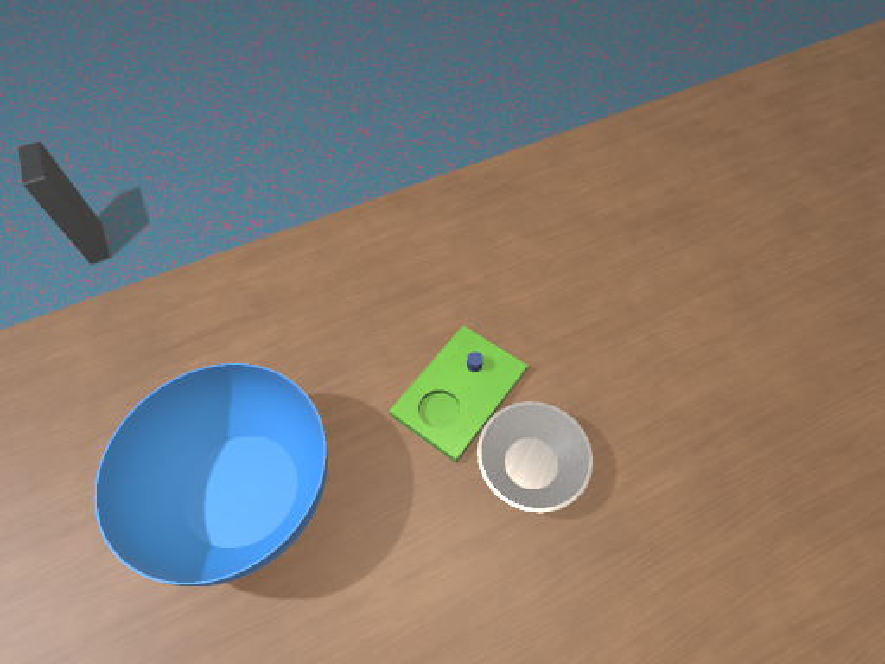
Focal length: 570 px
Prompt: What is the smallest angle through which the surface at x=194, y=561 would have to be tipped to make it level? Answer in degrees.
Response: around 48 degrees

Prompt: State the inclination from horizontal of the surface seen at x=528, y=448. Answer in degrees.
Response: around 1 degree

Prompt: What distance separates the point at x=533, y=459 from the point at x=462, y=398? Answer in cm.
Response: around 8 cm

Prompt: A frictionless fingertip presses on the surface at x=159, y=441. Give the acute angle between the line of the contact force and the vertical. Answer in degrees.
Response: around 60 degrees

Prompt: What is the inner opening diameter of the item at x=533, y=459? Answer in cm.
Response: around 9 cm

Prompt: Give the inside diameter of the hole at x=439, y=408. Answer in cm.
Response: around 4 cm

